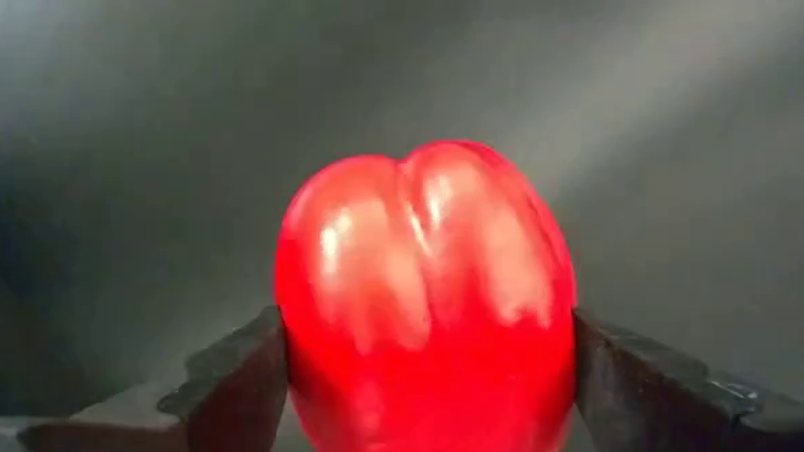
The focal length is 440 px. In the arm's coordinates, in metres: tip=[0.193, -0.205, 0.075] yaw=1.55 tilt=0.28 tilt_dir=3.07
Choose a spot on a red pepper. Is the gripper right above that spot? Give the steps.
Red pepper: pixel (425, 313)
Spot straight below the gripper: (429, 326)
Offset right in the picture: about -0.003 m
Offset up in the picture: about 0.008 m
Picture right, in the arm's axes = (cos(yaw), sin(yaw)) = (cos(1.55), sin(1.55)) = (0.021, 1.000)
Picture up, in the arm's axes = (-sin(yaw), cos(yaw)) = (-1.000, 0.021)
Move = offset right * picture right + offset up * picture up = -0.003 * (0.021, 1.000) + 0.008 * (-1.000, 0.021) = (-0.008, -0.003) m
New position = tip + move = (0.193, -0.205) + (-0.008, -0.003) = (0.185, -0.208) m
Length of the move = sqrt((-0.008)^2 + (-0.003)^2) = 0.009 m
Lined up (within 0.02 m)? 0.009 < 0.02, so yes
